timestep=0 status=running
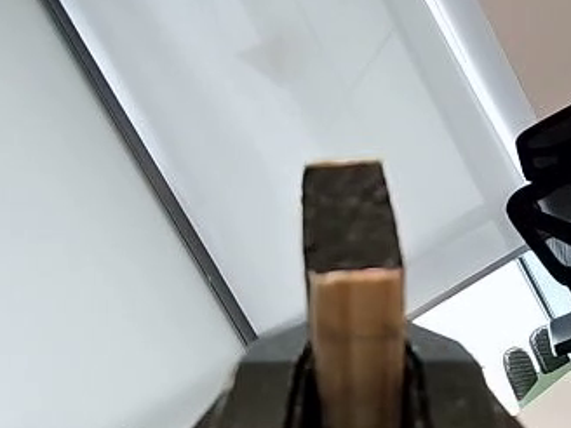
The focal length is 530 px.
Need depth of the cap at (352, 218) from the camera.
0.08 metres.
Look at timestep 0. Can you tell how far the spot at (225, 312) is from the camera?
1.55 metres.
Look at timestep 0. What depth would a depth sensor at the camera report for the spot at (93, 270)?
1.52 metres.
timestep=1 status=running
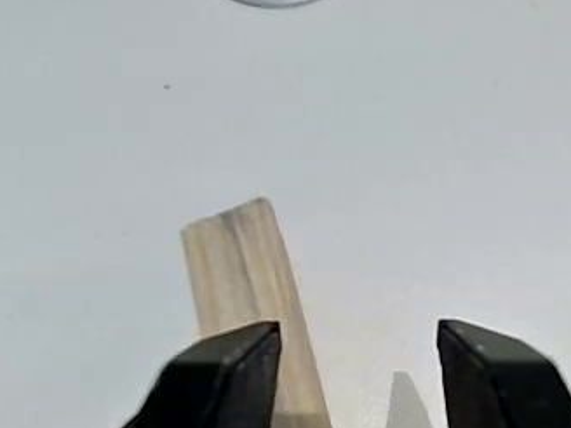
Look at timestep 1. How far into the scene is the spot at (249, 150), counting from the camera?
0.16 metres.
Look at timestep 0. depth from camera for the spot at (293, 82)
1.81 metres.
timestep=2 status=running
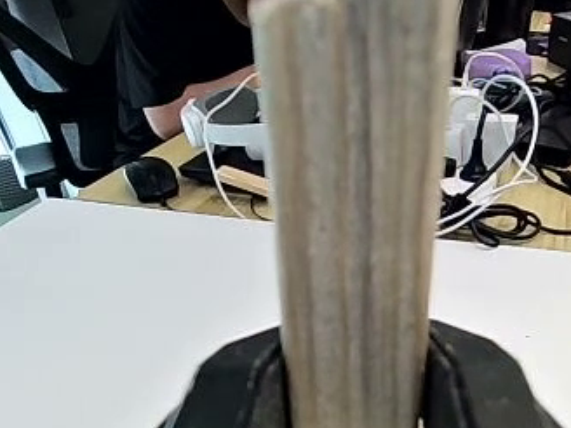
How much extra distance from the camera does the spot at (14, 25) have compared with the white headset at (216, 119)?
0.70 metres.
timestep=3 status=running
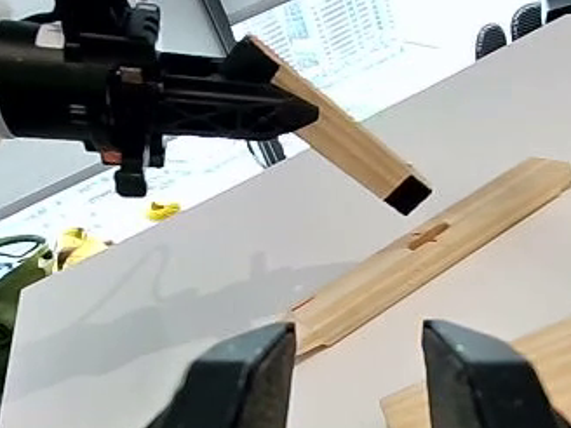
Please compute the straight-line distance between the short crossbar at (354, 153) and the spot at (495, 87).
0.34 metres.
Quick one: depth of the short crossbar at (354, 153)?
0.29 metres.
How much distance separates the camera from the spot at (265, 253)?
0.46 metres.
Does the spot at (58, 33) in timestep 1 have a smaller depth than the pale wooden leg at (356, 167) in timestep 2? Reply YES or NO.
NO.
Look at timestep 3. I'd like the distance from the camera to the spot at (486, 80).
0.58 metres.
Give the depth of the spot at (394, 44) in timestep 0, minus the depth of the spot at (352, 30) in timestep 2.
1.84 metres.
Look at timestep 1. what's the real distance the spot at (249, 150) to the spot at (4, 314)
0.08 metres.
